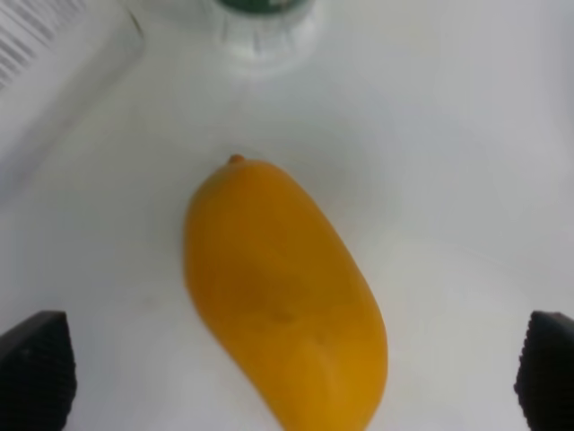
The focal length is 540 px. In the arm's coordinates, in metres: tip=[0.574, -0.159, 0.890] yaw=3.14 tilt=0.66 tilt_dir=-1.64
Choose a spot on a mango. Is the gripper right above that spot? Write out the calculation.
Mango: pixel (284, 293)
Going straight down, the gripper lands at: (275, 357)
Offset right in the image ≈ 0.003 m
Offset up in the image ≈ 0.023 m
Image right, in the arm's axes = (cos(yaw), sin(yaw)) = (cos(3.14), sin(3.14)) = (-1.000, 0.002)
Image up, in the arm's axes = (-sin(yaw), cos(yaw)) = (-0.002, -1.000)
Move = offset right × image right + offset up × image up = 0.003 × (-1.000, 0.002) + 0.023 × (-0.002, -1.000) = (-0.003, -0.023) m
Target = tip + move = (0.574, -0.159) + (-0.003, -0.023) = (0.571, -0.182) m
Length of the move = √((-0.003)² + (-0.023)²) = 0.023 m
Lined up (within 0.02 m)? 0.023 ≥ 0.02, so no
